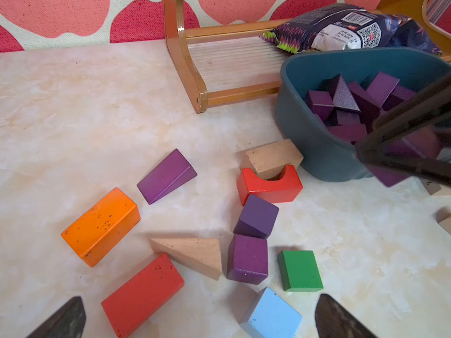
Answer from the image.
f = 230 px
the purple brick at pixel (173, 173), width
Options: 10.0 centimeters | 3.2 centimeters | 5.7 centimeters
3.2 centimeters

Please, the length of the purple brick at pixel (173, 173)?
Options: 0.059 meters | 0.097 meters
0.059 meters

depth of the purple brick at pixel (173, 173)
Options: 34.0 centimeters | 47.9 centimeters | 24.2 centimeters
24.2 centimeters

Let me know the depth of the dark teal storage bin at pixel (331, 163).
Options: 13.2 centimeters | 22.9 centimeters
22.9 centimeters

